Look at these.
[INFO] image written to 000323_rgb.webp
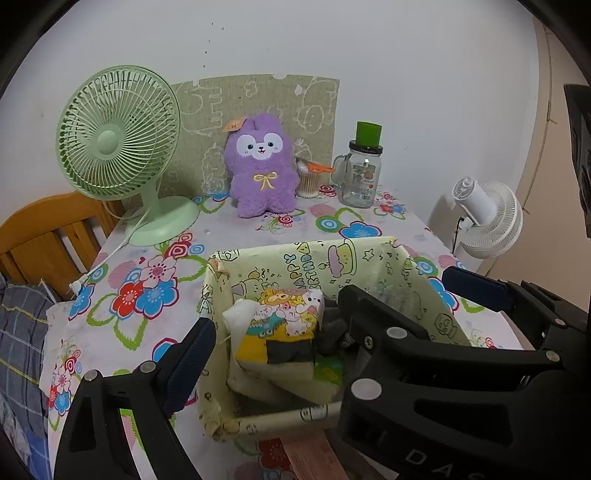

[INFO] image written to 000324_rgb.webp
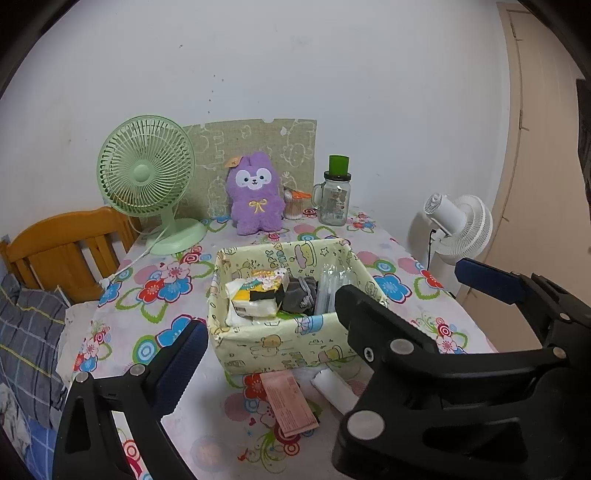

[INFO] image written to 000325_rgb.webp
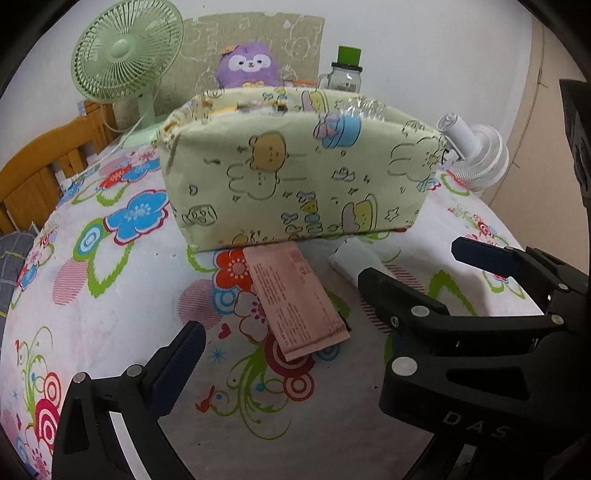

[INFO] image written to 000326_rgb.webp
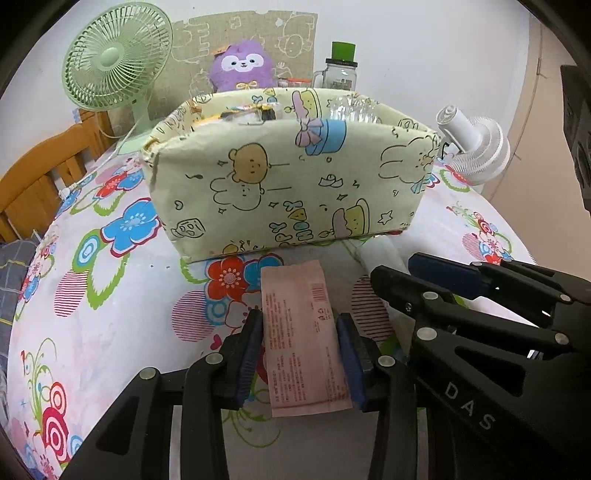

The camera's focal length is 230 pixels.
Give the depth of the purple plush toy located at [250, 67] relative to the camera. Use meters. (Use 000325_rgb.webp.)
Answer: 0.342 metres
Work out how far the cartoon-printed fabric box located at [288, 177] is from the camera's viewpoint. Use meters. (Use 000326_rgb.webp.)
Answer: 0.121 metres
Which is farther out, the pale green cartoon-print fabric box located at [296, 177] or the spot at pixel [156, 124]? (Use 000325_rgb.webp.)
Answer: The spot at pixel [156, 124]
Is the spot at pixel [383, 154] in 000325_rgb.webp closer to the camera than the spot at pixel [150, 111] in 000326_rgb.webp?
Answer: Yes
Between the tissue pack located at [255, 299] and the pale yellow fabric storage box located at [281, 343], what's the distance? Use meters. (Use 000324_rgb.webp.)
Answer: 0.056 metres
